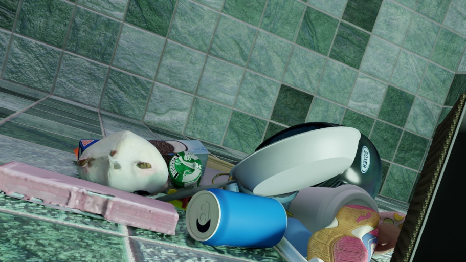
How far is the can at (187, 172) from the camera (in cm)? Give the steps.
Edge pixels: (185, 151), (185, 188)
Actual span: about 6.2 cm
Apparent span = 188 - 151 = 37 px
Focal length: about 470 px
Distance from the camera = focal length * actual span / apparent span = 470 * 6.2 / 37 = 78.8 cm
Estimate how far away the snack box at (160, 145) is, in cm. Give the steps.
Edge pixels: (77, 160), (207, 160)
Actual span: about 23.5 cm
Apparent span = 207 - 77 = 130 px
Distance from the camera = focal length * actual span / apparent span = 470 * 23.5 / 130 = 85.0 cm
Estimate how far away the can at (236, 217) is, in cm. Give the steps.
Edge pixels: (185, 213), (286, 226)
Actual span: about 14.9 cm
Apparent span = sqrt((286 - 185)^2 + (226 - 213)^2) = 102 px
Distance from the camera = focal length * actual span / apparent span = 470 * 14.9 / 102 = 68.7 cm
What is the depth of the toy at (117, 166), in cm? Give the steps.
Edge pixels: (78, 155), (168, 180)
Actual span: about 14.9 cm
Apparent span = sqrt((168 - 78)^2 + (180 - 155)^2) = 93 px
Distance from the camera = focal length * actual span / apparent span = 470 * 14.9 / 93 = 75.3 cm
